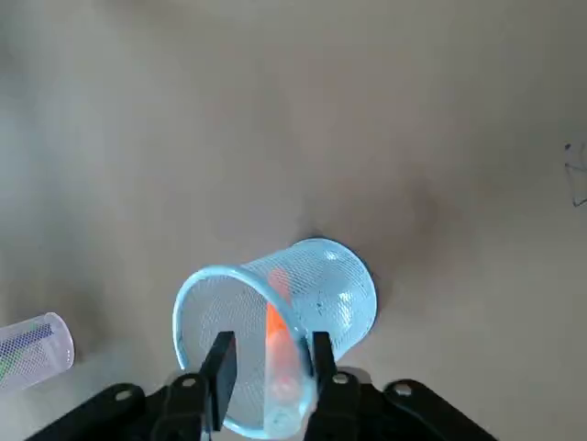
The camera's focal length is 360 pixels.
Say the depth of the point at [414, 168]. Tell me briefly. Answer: Looks like 21.5 centimeters.
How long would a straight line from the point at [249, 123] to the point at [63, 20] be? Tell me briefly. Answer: Roughly 27.2 centimeters.
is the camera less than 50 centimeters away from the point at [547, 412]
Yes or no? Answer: yes
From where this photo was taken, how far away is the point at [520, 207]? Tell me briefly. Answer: Estimated at 18.9 centimeters.
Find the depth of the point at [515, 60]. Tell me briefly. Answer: Roughly 18.2 centimeters.
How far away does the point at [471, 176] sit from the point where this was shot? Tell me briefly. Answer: Approximately 19.9 centimeters.
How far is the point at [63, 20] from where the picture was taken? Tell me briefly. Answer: I'd estimate 37.5 centimeters.
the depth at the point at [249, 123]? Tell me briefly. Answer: Roughly 27.2 centimeters from the viewpoint.
